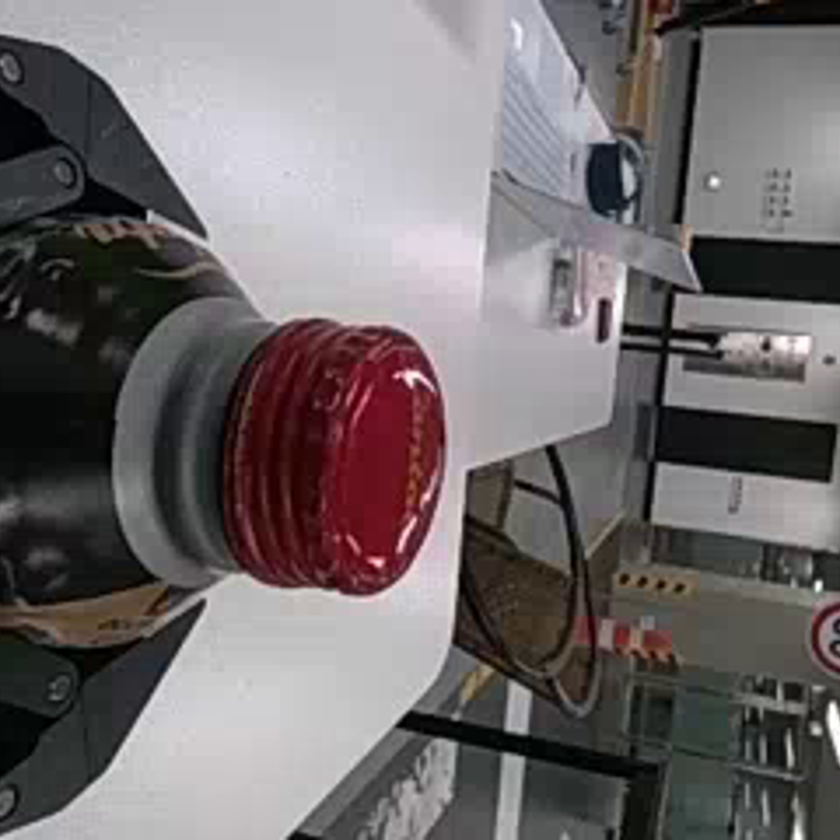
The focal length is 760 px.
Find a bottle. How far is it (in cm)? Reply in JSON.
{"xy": [176, 446], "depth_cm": 10.1}
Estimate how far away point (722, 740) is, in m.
9.193
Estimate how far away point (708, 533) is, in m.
8.974
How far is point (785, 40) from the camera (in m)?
8.283
